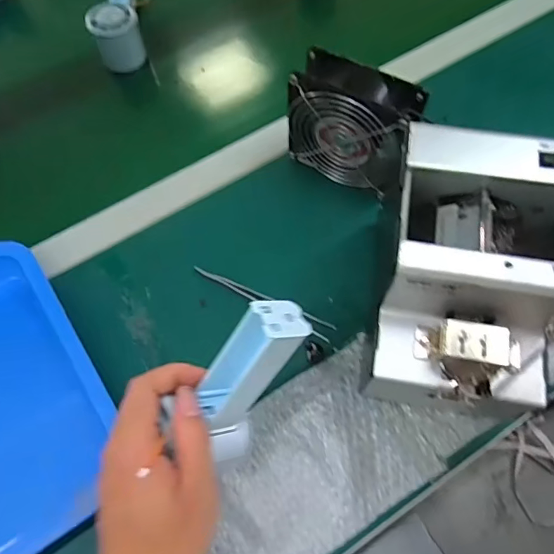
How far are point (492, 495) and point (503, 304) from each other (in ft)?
3.13

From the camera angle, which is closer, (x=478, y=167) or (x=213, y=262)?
(x=478, y=167)

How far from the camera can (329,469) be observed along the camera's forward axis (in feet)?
1.30

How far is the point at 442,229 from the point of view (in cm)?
36.7

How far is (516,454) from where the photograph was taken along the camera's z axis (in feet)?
3.64

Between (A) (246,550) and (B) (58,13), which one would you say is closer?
(A) (246,550)

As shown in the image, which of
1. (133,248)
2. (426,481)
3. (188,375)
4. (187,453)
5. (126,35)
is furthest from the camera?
(126,35)

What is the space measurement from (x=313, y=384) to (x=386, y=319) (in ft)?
0.32

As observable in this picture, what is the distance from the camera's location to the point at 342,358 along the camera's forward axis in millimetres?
439

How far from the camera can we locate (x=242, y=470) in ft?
1.32

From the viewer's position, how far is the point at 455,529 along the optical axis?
1.13 meters

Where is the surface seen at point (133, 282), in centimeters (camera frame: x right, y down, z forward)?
(-14.2, 0.5, 48.3)

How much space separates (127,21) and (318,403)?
48.5 cm

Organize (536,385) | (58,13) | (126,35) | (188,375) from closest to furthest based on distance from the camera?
(188,375) < (536,385) < (126,35) < (58,13)

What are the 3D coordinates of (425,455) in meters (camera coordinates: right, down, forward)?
(0.125, 0.150, 0.409)

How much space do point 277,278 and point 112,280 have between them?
0.17m

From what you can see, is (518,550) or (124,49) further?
(518,550)

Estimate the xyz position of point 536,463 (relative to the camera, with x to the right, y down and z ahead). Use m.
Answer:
(0.596, 0.430, 1.118)

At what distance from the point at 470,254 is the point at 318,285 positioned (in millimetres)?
187

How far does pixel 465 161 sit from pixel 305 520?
316mm

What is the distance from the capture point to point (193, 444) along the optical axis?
0.29m

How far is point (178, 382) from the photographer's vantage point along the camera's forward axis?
313 mm

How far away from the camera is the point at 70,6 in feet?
2.47
